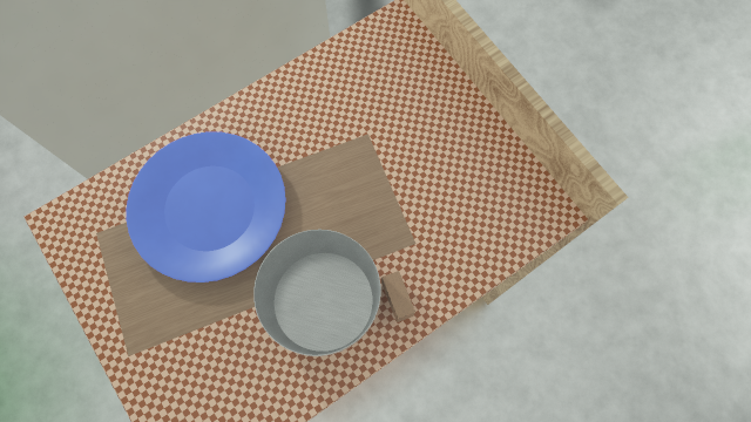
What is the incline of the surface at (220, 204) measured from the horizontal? 0 degrees
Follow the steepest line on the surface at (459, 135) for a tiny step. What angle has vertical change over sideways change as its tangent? 0 degrees
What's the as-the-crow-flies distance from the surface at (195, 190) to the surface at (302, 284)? 25 centimetres
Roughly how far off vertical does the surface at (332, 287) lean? 90 degrees
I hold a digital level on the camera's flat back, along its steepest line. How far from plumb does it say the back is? 72 degrees
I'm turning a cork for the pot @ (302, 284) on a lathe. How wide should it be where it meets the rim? 18 centimetres
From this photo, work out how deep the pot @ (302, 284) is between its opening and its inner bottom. 10 centimetres
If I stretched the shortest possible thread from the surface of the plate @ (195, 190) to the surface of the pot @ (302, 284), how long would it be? 4 centimetres
